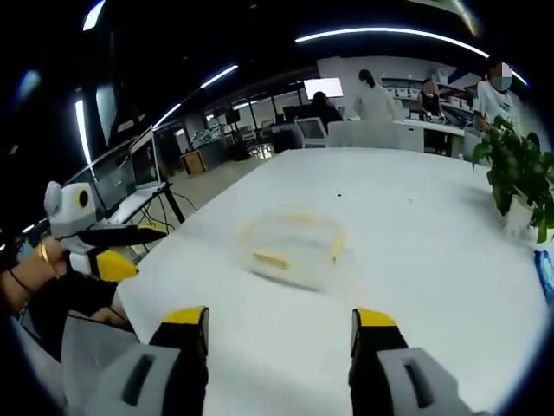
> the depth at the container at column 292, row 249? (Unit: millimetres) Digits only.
372
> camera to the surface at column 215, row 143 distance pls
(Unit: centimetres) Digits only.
431.7
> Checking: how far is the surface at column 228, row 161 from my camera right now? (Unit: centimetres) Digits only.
466.6
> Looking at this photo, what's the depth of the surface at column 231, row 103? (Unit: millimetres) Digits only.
4474
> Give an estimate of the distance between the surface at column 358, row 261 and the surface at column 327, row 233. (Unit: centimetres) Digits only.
10.4
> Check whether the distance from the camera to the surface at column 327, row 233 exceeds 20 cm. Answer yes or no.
Yes.
